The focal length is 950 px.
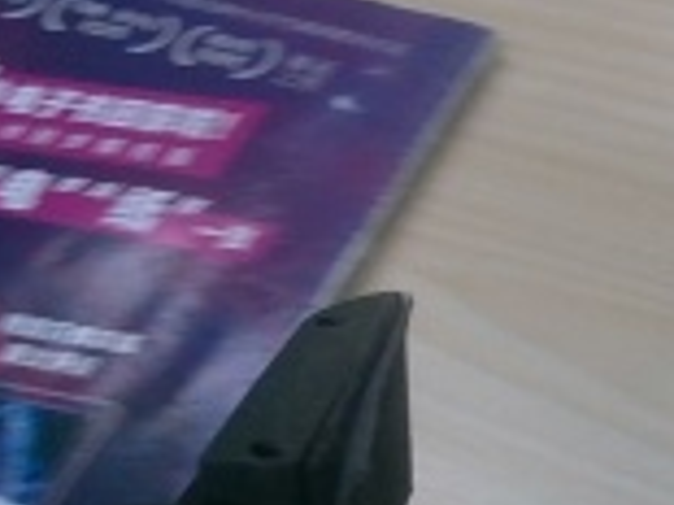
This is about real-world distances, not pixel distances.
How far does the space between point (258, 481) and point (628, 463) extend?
0.378ft

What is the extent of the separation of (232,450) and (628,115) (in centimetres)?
16.7

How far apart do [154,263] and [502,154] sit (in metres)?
0.080

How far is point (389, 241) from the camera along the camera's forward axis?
0.214 meters

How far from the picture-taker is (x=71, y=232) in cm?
23.1

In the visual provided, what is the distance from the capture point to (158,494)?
7.33 inches

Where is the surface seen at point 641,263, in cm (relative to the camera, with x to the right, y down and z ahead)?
(6.3, 0.2, 19.1)

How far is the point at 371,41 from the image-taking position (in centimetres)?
24.2

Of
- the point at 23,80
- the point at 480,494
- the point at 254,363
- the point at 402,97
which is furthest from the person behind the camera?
the point at 23,80

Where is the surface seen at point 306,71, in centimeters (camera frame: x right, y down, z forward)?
(-0.6, -4.4, 24.1)

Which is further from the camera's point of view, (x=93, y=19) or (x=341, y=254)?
(x=93, y=19)

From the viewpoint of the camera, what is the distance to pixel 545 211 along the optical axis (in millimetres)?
206

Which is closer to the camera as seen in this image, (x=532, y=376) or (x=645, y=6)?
(x=532, y=376)

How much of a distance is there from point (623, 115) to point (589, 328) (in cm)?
5.8

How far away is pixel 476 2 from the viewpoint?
25.1cm

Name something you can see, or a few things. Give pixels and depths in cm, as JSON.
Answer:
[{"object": "book", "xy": [10, 232], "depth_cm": 23.6}]

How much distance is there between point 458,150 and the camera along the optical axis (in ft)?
0.734

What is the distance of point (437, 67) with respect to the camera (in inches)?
9.09
